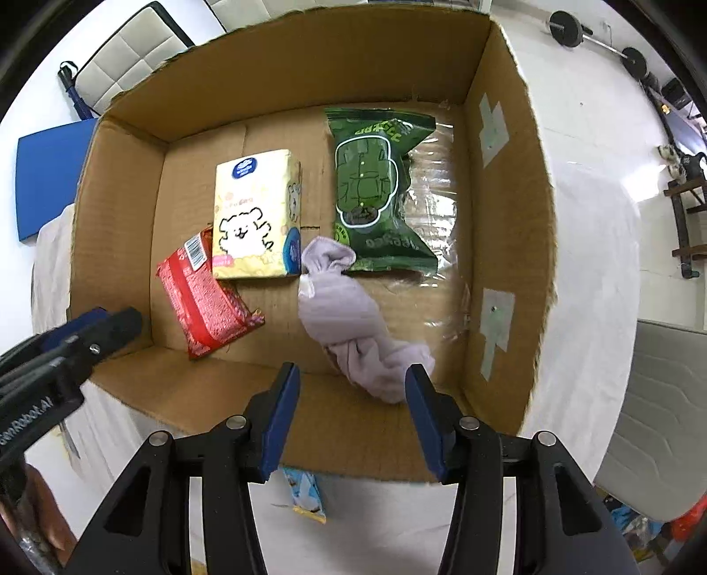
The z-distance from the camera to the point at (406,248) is 14.7 centimetres.
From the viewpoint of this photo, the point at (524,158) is 9.0 centimetres away.
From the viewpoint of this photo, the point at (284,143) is 18.9 centimetres away.
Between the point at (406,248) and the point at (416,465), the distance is 11.1 centimetres.
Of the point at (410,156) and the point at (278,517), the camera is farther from the point at (278,517).
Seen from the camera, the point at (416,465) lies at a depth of 10.2 centimetres.
